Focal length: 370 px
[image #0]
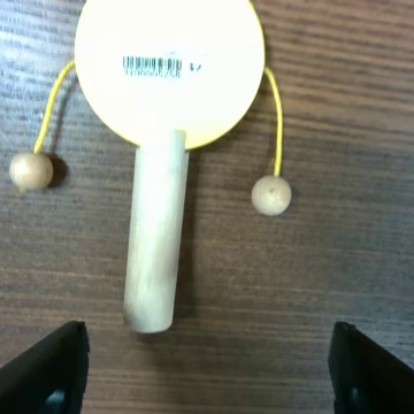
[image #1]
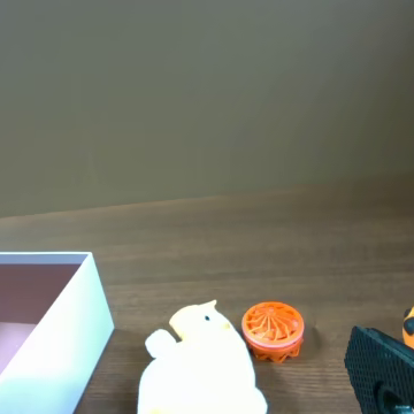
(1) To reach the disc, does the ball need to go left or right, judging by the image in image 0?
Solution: left
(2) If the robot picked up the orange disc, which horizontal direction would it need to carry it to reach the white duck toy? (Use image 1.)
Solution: left
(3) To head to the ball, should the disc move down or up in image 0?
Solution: down
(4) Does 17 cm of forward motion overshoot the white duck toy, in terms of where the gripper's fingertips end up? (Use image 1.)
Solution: yes
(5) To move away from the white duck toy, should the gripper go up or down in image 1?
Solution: up
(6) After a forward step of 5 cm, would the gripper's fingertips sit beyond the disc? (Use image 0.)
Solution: yes
